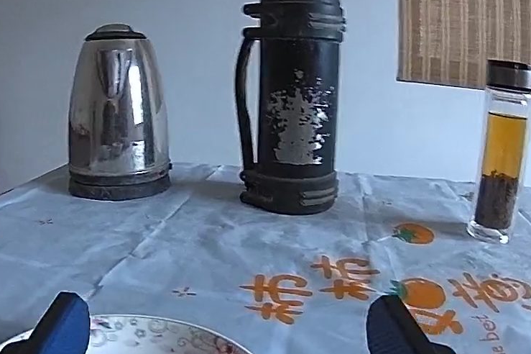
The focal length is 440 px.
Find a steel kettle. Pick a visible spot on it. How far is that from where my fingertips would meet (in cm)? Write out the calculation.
Where the fingertips would meet: at (229, 302), depth ≈ 12.9 cm
Steel kettle: at (119, 135), depth ≈ 61.1 cm
Forward = object depth − fingertip depth = 61.1 − 12.9 = 48.2 cm
Right of the fingertips ≈ -15.1 cm
Down from the fingertips ≈ -10.0 cm
Total distance = √(forward² + right² + down²) = √(48.2² + (-15.1)² + (-10.0)²) = 51.5 cm
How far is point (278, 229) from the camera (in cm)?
50.5
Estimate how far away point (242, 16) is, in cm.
176.7
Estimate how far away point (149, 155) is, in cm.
63.8
